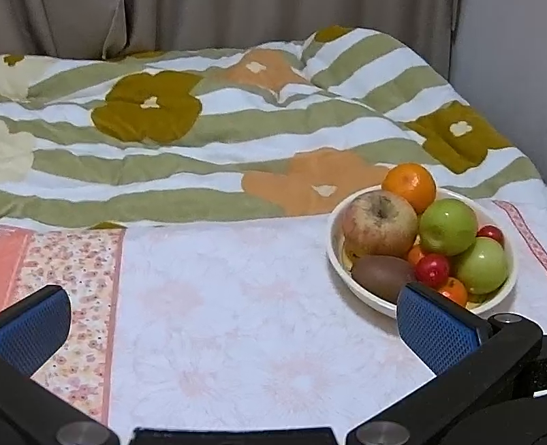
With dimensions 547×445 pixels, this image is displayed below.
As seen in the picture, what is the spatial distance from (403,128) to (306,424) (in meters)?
0.817

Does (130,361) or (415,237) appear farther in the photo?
(415,237)

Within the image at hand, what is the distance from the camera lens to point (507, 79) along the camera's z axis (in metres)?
1.284

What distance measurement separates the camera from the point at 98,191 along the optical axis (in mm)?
902

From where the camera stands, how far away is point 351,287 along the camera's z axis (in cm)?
44.1

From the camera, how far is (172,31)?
1420 mm

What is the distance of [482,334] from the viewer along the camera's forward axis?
103 millimetres

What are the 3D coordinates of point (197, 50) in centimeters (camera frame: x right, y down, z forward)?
(-22.5, -51.8, 146.0)

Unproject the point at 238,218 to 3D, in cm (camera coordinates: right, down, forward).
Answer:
(-5.8, -0.6, 83.6)

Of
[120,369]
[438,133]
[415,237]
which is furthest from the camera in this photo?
[438,133]

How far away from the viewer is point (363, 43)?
4.079 feet

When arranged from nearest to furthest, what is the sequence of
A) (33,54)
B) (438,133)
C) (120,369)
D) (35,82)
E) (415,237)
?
(120,369), (415,237), (438,133), (35,82), (33,54)

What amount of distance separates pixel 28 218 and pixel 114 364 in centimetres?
54.5

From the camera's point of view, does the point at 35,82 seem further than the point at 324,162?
Yes

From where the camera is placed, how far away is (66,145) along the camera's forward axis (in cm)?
99.0

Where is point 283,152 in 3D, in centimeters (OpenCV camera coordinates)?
(1.9, -13.4, 98.5)

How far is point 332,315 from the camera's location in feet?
1.499

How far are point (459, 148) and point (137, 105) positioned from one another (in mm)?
714

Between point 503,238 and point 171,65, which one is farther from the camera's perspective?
point 171,65

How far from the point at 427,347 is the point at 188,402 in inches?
11.74

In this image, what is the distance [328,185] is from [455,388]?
0.844 m

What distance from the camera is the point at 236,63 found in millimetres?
1316

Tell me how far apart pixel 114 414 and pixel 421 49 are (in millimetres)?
1537
